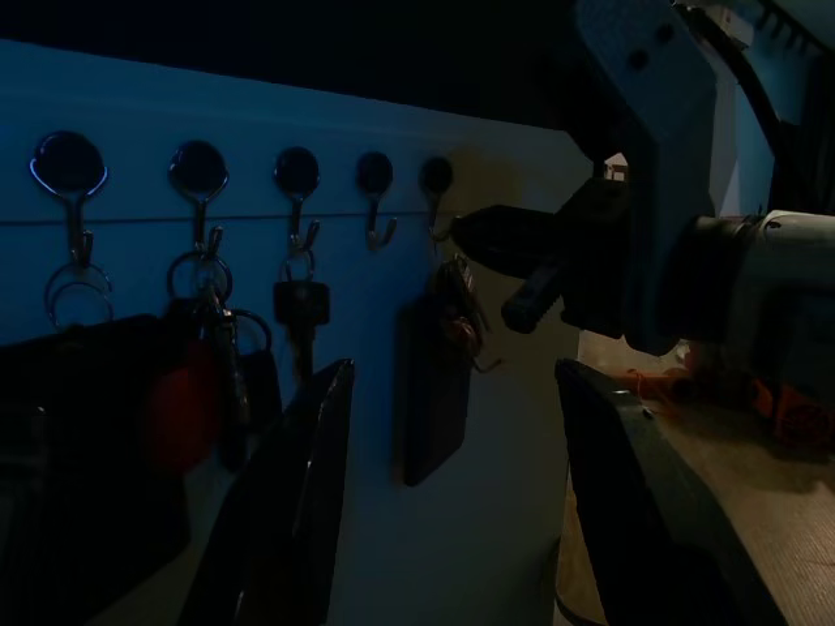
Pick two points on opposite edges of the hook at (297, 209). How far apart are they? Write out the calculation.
True span ~ 4.2 cm
Endpoints: (296, 148), (298, 251)
Span in the image = sqrt((298 - 296)**2 + (251 - 148)**2) = 103 px
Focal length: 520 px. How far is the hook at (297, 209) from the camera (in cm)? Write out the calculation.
Depth = focal length * true span / span in the image = 520 * 4.2 / 103 = 21.2 cm
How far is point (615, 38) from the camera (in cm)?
14.4
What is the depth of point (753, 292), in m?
0.180
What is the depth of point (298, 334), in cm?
22.0
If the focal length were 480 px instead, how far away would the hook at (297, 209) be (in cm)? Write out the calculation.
Depth = focal length * true span / span in the image = 480 * 4.2 / 103 = 19.6 cm
